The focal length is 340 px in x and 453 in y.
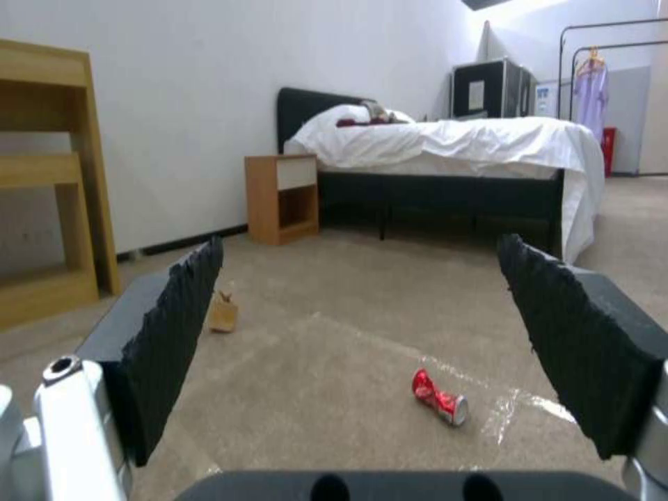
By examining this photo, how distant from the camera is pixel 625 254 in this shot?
1.777 m

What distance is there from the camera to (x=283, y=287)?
5.172 ft

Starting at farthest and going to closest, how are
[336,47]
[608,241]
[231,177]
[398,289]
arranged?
1. [336,47]
2. [231,177]
3. [608,241]
4. [398,289]

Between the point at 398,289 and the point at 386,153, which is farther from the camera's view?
the point at 386,153

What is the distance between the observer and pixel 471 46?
5645mm

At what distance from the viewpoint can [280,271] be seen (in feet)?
5.783

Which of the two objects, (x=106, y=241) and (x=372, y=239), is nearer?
(x=106, y=241)

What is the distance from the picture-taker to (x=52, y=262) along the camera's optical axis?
1.725 metres

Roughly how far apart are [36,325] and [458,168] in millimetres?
1980

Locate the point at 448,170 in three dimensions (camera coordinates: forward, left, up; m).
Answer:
(1.889, -0.625, 0.335)

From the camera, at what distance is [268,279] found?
1.662m

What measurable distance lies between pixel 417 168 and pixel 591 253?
98.0 cm

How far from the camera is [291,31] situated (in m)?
2.766

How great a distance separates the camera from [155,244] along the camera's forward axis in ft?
6.920

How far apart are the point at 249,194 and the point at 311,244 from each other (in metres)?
0.508

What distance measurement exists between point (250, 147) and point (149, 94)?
29.43 inches

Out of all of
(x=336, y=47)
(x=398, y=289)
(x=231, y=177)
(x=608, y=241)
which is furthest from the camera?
(x=336, y=47)

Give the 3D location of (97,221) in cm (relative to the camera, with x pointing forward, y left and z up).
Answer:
(150.8, 107.3, 9.6)

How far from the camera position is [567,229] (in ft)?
5.001

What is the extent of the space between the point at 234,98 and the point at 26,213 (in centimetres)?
130.9

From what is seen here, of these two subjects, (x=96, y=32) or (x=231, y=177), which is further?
(x=231, y=177)

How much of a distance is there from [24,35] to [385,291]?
1903 mm

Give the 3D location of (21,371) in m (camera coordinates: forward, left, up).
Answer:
(0.999, 0.934, -0.271)
